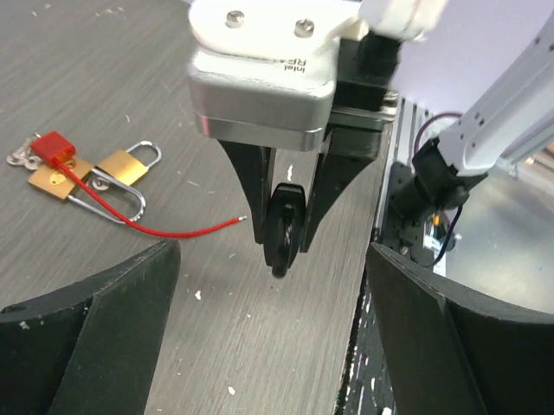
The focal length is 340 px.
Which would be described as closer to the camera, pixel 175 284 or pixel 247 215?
pixel 175 284

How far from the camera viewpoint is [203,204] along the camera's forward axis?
17.73 inches

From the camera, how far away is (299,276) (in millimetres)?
441

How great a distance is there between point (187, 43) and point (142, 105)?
18.4 centimetres

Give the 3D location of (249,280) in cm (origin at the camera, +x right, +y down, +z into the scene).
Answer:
(-3.4, 8.8, 41.7)

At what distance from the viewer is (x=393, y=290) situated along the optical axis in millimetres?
115

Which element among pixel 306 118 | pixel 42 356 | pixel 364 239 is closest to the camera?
pixel 42 356

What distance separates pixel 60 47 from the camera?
19.99 inches

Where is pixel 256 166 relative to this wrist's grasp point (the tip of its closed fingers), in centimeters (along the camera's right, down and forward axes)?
(-0.9, -4.0, 3.2)

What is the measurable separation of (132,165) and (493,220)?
2.057ft

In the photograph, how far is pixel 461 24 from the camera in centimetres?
60.6

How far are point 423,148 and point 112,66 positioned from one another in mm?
482

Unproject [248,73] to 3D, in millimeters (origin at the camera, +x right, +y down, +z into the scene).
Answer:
(-8, -36, 90)

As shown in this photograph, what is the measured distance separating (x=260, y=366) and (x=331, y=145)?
0.983 feet

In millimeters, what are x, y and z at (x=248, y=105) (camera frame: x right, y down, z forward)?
(-8, -29, 97)

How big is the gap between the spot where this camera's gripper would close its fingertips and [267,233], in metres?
0.07

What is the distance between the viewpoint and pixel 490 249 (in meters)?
0.59

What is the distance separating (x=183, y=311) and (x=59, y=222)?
173mm

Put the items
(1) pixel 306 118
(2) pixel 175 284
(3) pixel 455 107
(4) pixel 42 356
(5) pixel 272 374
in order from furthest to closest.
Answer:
1. (3) pixel 455 107
2. (5) pixel 272 374
3. (2) pixel 175 284
4. (1) pixel 306 118
5. (4) pixel 42 356

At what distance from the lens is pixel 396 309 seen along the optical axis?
0.11 m

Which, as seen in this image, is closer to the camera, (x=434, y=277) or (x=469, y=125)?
(x=434, y=277)

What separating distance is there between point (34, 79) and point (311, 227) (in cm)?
47.2

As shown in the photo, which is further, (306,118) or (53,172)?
(53,172)

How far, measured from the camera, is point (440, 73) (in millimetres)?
684

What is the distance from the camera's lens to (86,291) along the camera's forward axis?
0.09 metres

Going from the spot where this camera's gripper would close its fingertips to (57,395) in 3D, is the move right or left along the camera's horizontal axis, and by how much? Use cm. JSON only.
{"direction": "left", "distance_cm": 4.4}

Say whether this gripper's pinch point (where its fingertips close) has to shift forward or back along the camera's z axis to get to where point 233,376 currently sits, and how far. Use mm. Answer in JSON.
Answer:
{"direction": "forward", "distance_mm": 206}
